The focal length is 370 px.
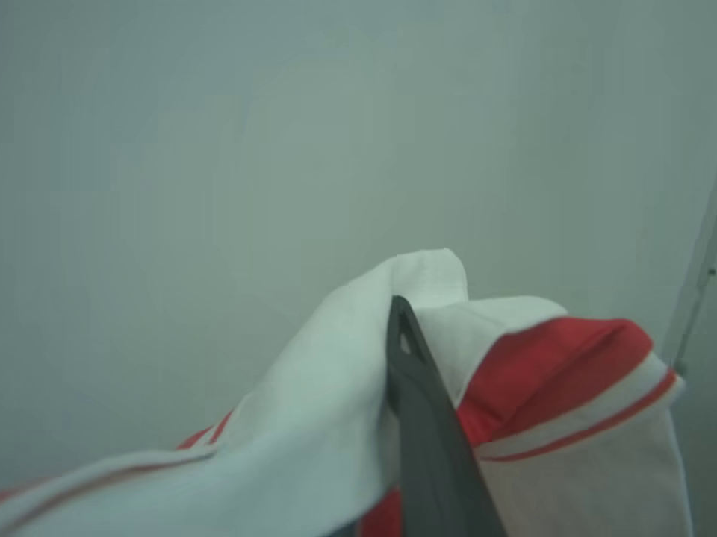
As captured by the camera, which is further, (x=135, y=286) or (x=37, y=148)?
(x=135, y=286)

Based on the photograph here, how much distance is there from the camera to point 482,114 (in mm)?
439

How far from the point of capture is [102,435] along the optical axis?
370mm

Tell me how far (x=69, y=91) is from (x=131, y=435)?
0.32 metres

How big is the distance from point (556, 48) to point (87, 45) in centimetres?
49.5

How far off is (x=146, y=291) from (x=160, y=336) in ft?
0.15

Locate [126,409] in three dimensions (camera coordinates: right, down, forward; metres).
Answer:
(-0.232, 0.142, 0.372)

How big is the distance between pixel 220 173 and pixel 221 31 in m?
0.12

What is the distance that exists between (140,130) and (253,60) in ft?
0.37

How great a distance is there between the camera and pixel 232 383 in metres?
0.41

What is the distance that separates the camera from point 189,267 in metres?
0.36

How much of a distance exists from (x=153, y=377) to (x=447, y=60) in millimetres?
453

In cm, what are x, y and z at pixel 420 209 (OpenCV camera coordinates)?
(7.6, -7.2, 44.0)

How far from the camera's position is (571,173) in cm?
52.0

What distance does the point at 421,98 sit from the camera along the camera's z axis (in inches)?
15.95

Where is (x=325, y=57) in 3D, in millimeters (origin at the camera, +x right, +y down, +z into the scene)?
(-30, -199, 360)

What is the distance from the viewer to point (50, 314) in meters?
0.33

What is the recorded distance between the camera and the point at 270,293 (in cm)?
39.7

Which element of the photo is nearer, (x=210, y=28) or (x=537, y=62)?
(x=210, y=28)

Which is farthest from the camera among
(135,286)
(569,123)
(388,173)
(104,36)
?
(569,123)

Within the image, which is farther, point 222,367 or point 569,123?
point 569,123

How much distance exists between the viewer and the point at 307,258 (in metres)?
0.40

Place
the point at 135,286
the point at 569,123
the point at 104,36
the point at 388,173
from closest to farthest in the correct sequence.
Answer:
1. the point at 104,36
2. the point at 135,286
3. the point at 388,173
4. the point at 569,123
